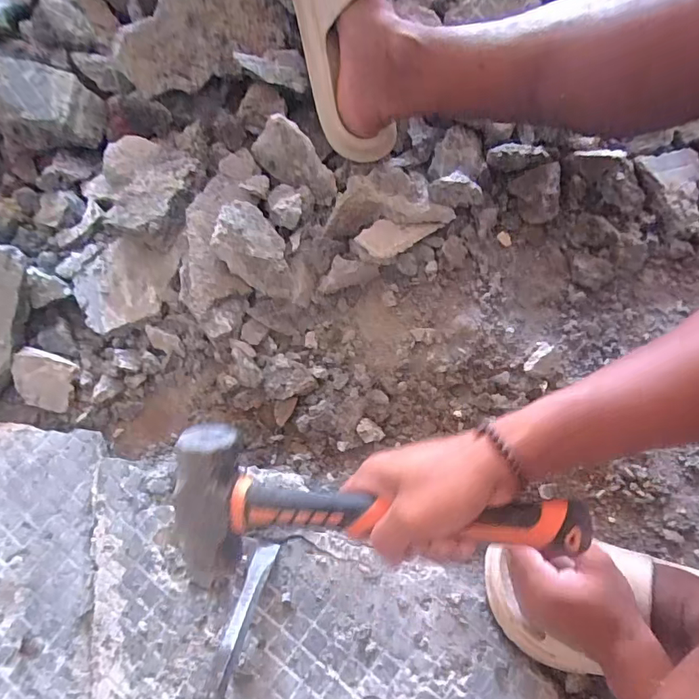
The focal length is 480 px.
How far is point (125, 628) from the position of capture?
0.466 m

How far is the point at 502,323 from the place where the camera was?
0.555 metres

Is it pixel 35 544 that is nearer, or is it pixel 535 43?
pixel 535 43

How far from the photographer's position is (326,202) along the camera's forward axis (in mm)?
621

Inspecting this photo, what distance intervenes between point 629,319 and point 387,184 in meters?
0.328

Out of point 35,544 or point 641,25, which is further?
point 35,544

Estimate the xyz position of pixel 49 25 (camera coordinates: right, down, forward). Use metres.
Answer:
(-0.371, -0.400, 0.685)

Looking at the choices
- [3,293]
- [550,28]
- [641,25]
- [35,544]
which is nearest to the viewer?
[641,25]

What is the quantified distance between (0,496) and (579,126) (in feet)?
2.318

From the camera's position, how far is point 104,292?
60.4 centimetres

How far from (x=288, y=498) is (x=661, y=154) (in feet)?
1.924

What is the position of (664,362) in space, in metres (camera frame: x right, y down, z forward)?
(0.201, 0.008, 0.290)

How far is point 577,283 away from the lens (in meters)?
0.555

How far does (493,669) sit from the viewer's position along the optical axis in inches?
16.00

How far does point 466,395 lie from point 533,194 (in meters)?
0.245

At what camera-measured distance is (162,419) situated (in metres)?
0.577

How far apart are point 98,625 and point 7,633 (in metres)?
0.089

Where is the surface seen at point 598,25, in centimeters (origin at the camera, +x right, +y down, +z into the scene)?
(21.6, -27.6, 42.7)

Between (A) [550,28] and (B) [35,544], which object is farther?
(B) [35,544]

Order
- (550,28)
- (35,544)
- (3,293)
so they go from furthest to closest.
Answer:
(3,293) > (35,544) > (550,28)

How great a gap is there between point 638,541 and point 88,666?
0.561m

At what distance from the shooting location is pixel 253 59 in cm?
60.8

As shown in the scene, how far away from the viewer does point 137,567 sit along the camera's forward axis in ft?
1.590
